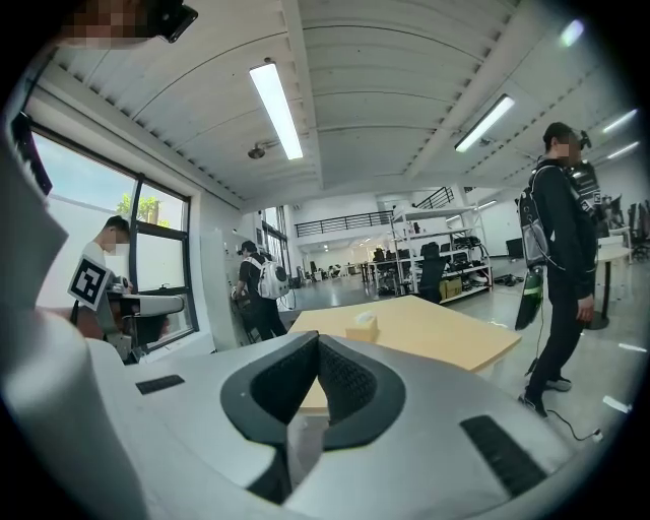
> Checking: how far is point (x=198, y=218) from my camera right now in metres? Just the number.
1.95
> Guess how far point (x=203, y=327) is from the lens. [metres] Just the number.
1.87
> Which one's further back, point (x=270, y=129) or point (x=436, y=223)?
point (x=436, y=223)
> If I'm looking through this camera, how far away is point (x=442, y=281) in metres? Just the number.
2.39
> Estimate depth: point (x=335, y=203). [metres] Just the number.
5.21
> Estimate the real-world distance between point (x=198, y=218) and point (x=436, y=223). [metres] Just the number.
6.09
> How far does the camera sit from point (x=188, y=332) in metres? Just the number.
1.73
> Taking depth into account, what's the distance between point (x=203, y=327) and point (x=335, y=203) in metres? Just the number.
5.00
